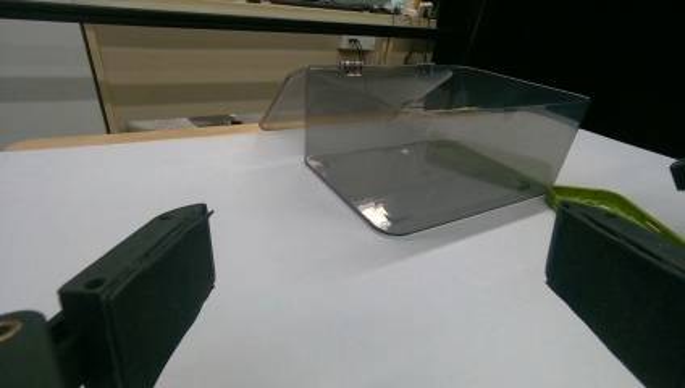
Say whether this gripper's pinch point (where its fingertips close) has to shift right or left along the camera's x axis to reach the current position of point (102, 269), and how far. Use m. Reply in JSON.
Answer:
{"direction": "left", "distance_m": 0.052}

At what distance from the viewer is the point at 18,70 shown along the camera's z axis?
1042mm

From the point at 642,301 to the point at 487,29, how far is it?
1556mm

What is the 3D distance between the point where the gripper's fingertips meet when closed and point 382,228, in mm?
162

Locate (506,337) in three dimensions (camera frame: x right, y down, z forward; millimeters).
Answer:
(92, 80, 194)

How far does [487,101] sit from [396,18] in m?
1.376

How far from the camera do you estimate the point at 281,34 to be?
1.391 metres

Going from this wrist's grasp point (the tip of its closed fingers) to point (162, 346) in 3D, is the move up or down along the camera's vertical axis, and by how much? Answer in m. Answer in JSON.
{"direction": "down", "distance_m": 0.023}

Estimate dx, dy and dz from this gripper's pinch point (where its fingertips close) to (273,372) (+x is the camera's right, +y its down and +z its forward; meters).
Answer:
(-0.042, 0.077, 0.051)

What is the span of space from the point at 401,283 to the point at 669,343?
0.549 feet

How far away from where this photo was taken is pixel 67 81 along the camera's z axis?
1.110 meters

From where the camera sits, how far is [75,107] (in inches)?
45.38

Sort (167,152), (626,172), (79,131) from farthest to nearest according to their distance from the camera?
(79,131) → (626,172) → (167,152)

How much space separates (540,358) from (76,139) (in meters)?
0.512

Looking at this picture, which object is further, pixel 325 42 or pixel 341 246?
pixel 325 42

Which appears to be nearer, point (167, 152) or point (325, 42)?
point (167, 152)

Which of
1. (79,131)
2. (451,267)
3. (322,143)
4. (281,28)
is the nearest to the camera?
(451,267)

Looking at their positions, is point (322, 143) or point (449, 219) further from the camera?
point (322, 143)

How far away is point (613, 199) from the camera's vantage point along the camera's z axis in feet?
1.142

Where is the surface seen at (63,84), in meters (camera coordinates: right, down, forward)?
(-0.890, -0.347, 1.111)

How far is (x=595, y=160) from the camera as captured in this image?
18.46 inches

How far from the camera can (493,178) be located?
297 millimetres

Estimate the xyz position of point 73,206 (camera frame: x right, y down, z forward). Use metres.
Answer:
(-0.207, 0.010, 0.268)

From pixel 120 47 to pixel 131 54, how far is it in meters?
0.036

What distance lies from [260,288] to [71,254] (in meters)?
0.125

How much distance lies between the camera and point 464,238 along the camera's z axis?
27.7 centimetres

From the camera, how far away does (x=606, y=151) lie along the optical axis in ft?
1.680
